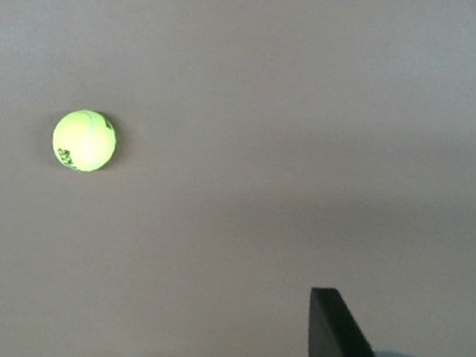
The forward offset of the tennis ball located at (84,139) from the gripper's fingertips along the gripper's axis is 16 inches.
